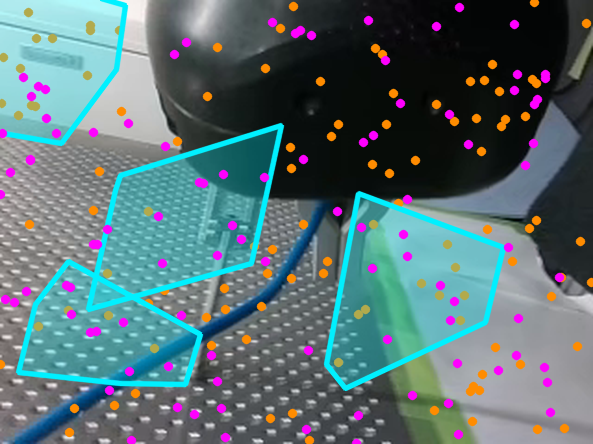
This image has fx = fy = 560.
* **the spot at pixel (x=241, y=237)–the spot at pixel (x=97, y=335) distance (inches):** 5.5
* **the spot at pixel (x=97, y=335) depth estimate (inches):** 15.8
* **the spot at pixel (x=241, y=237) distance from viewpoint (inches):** 13.8
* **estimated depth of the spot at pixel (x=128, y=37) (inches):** 45.1
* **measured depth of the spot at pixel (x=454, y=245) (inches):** 29.2
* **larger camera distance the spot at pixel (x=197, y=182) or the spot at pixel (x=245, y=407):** spot at pixel (x=197, y=182)
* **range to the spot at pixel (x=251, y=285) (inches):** 20.2
